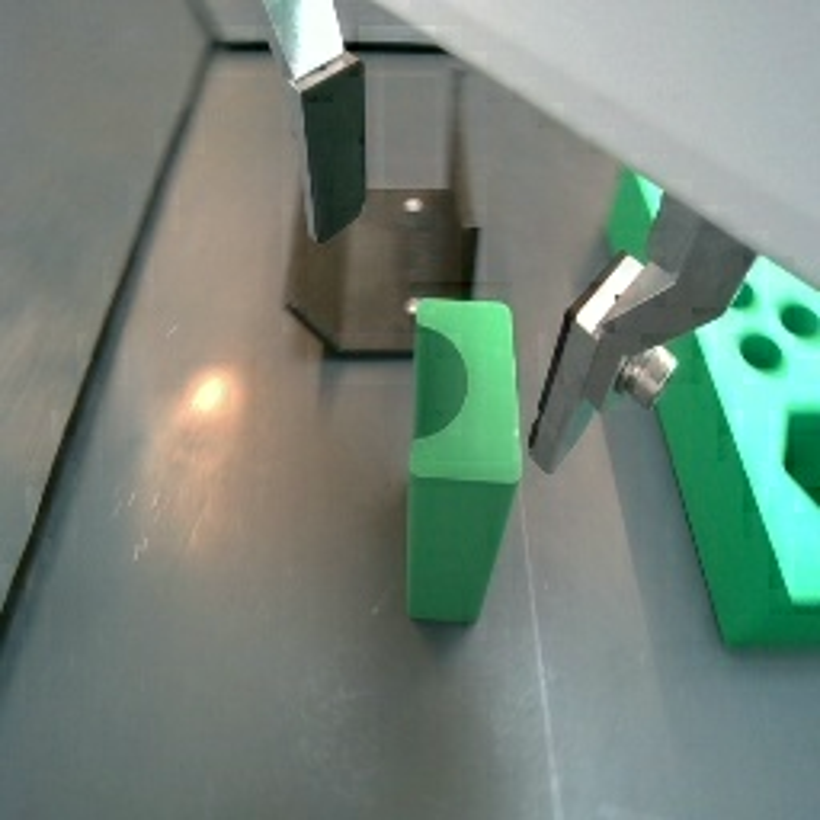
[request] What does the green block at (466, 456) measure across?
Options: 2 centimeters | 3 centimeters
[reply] 3 centimeters
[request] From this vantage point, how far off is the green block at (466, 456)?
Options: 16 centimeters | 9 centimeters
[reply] 16 centimeters
